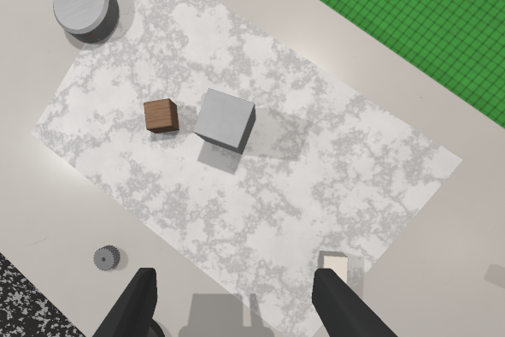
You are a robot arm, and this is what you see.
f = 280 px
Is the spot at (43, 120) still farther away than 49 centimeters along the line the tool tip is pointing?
Nope
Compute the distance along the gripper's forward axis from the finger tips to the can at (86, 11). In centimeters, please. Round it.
33 centimeters
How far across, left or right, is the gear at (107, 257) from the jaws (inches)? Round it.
Left: 6 inches
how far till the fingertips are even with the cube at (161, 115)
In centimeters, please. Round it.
28 centimeters
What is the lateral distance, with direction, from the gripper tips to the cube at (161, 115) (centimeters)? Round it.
Left: 8 centimeters
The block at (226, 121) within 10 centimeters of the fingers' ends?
Nope
